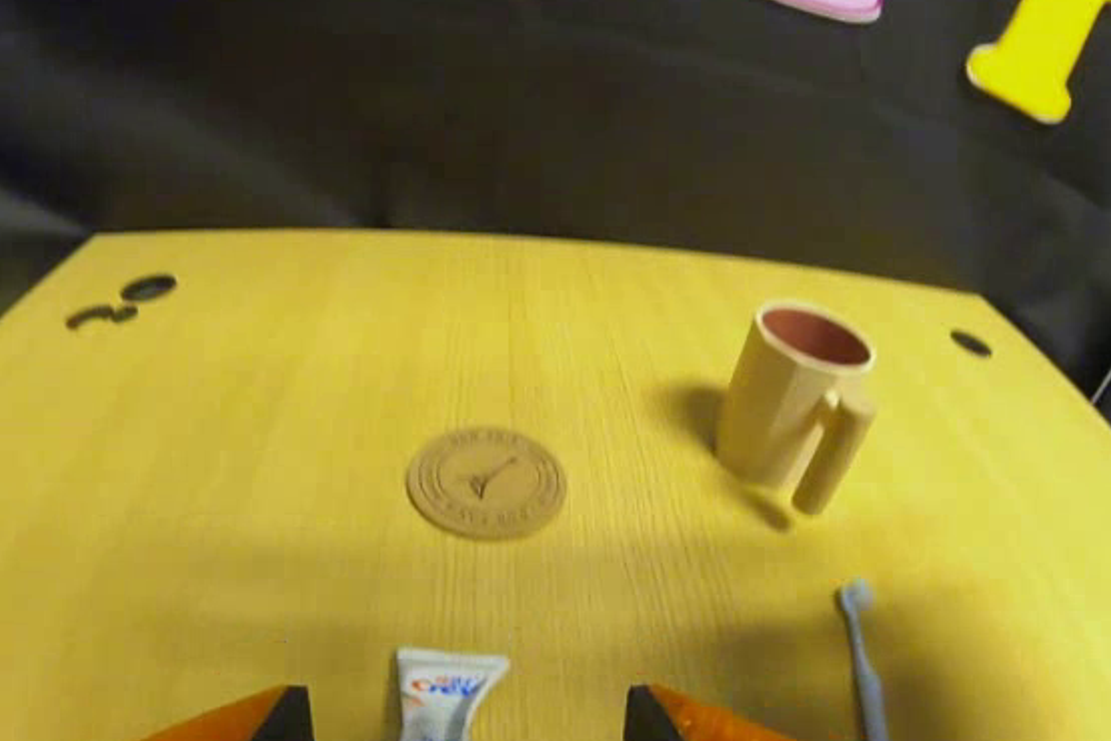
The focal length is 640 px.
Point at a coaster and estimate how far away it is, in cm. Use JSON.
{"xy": [487, 483], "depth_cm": 35.5}
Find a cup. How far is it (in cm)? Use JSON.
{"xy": [791, 399], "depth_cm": 31.5}
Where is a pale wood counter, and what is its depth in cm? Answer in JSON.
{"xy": [197, 483], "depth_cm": 33.7}
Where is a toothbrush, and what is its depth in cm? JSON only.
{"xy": [863, 673], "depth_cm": 24.2}
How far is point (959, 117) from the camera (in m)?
0.446
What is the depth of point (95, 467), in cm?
33.8
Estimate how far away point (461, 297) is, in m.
0.543
